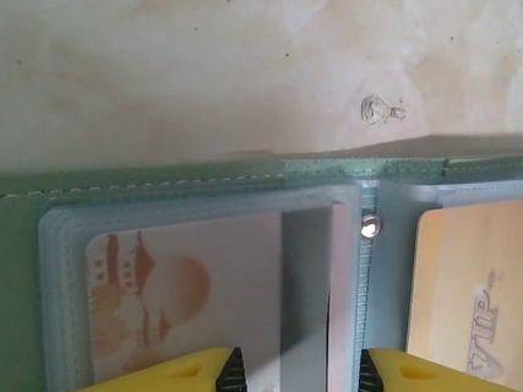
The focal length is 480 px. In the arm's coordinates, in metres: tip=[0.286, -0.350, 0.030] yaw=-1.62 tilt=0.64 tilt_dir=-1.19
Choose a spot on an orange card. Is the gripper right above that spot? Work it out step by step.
Orange card: pixel (484, 256)
Where the gripper would land: (271, 346)
Error right in the picture ~ 0.055 m
Error up in the picture ~ 0.013 m
Picture right, in the arm's axes = (cos(yaw), sin(yaw)) = (cos(-1.62), sin(-1.62)) = (-0.049, -0.999)
Picture up, in the arm's axes = (-sin(yaw), cos(yaw)) = (0.999, -0.049)
Move = error right * picture right + error up * picture up = 0.055 * (-0.049, -0.999) + 0.013 * (0.999, -0.049) = (0.010, -0.056) m
Goal = tip + move = (0.286, -0.350) + (0.010, -0.056) = (0.296, -0.406) m
Length of the move = sqrt(0.010**2 + (-0.056)**2) = 0.057 m
Lined up (within 0.02 m)? 0.057 >= 0.02, so no
